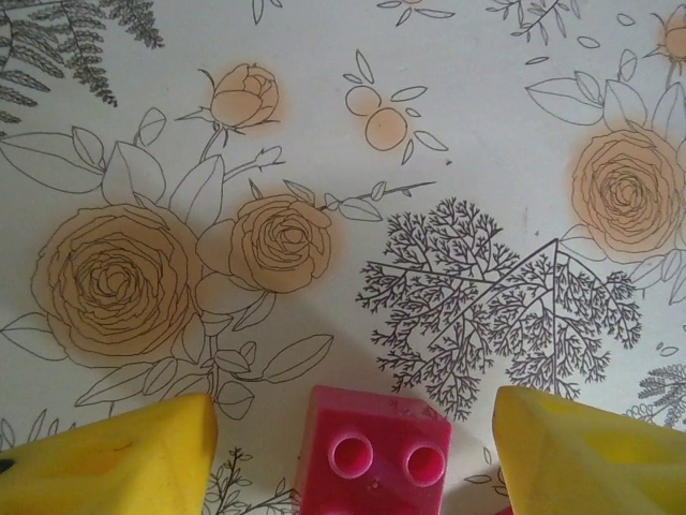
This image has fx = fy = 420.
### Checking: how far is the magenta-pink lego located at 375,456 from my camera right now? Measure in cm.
9.1

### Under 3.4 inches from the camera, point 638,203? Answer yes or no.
no

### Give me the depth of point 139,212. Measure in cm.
10.5

